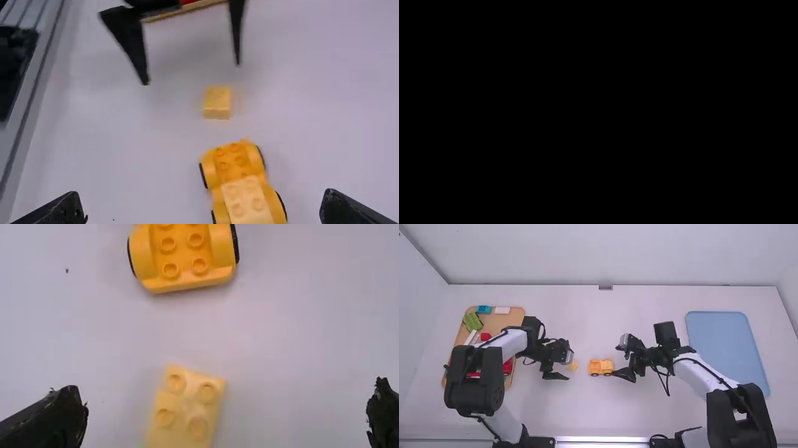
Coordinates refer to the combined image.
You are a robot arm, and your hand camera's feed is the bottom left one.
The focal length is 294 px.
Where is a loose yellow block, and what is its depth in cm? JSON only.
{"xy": [182, 421], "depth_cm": 13.9}
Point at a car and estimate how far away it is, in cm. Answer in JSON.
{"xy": [220, 237], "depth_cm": 15.5}
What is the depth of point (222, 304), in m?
0.175
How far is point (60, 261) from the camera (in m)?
0.189
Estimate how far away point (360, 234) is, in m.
0.186
